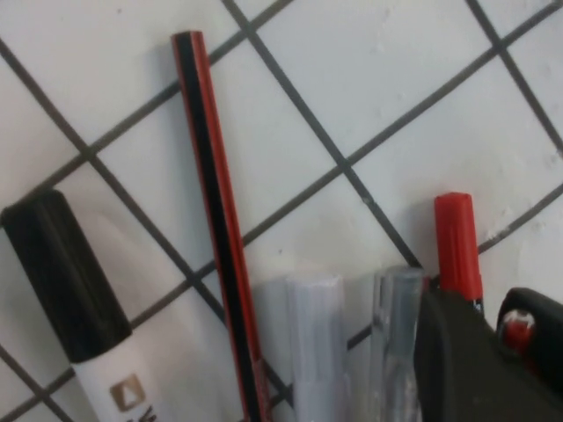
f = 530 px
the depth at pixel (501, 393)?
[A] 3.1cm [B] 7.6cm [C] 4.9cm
B
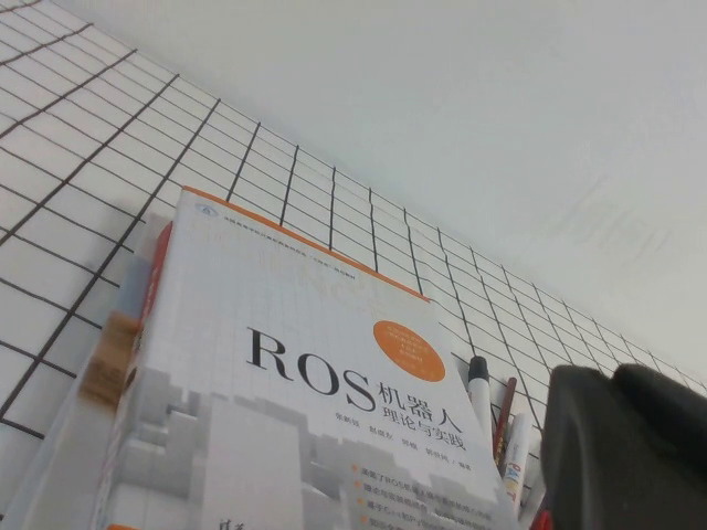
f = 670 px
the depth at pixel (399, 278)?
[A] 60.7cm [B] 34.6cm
A
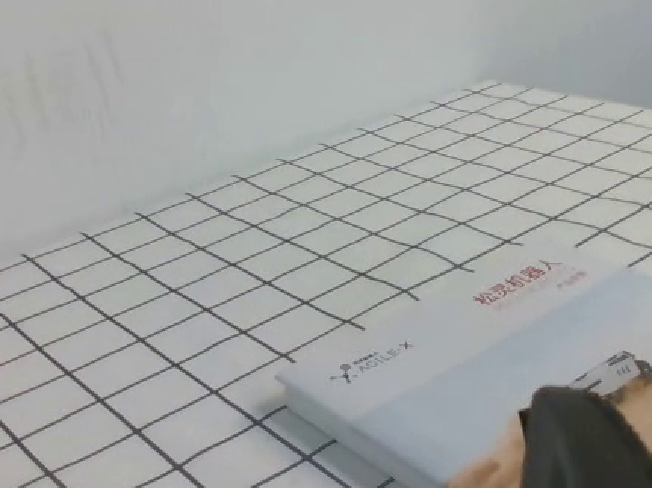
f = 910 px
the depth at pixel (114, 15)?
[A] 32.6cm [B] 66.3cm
B
